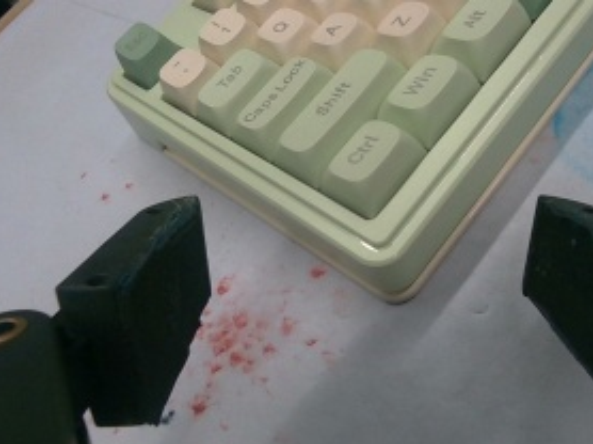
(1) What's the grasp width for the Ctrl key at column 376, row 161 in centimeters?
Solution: 2.2 centimeters
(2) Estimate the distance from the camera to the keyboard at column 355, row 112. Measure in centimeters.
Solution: 11.9 centimeters
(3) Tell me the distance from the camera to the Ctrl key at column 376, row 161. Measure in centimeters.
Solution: 10.8 centimeters
